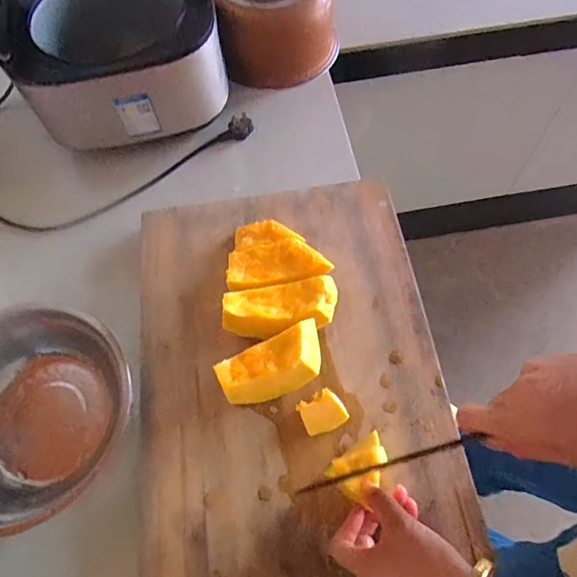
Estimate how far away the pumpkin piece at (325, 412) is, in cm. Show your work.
Edges: (303, 424), (342, 401)
Actual size ≈ 4.6 cm
Size in the image = √((342 − 303)² + (424 − 401)²) = 45 px
Focal length ≈ 450 px
Distance = focal length × actual size / size in the image = 450 × 4.6 / 45 = 46.0 cm
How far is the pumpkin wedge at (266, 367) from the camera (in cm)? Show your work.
Edges: (223, 393), (319, 345)
Actual size ≈ 11.2 cm
Size in the image = √((319 − 223)² + (393 − 345)²) = 107 px
Distance = focal length × actual size / size in the image = 450 × 11.2 / 107 = 47.1 cm
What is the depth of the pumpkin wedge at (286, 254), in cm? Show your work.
Edges: (226, 283), (333, 264)
Actual size ≈ 12.9 cm
Size in the image = √((333 − 226)² + (283 − 264)²) = 109 px
Distance = focal length × actual size / size in the image = 450 × 12.9 / 109 = 53.3 cm
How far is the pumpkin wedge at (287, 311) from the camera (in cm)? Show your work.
Edges: (222, 320), (337, 299)
Actual size ≈ 13.0 cm
Size in the image = √((337 − 222)² + (320 − 299)²) = 117 px
Distance = focal length × actual size / size in the image = 450 × 13.0 / 117 = 50.0 cm
